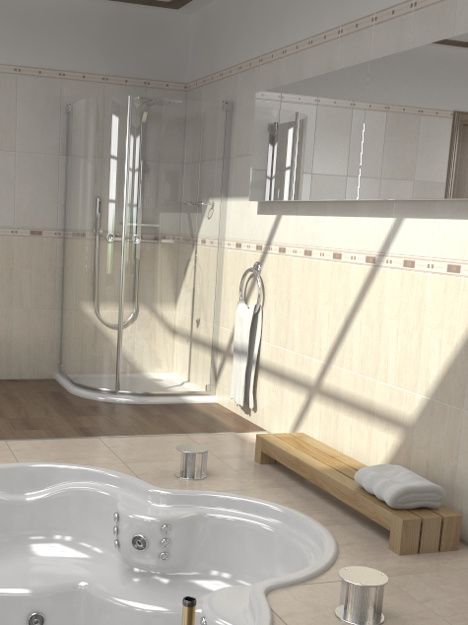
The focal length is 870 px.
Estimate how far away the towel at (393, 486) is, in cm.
344.0
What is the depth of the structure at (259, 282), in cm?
516.1
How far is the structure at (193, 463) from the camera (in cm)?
407.5
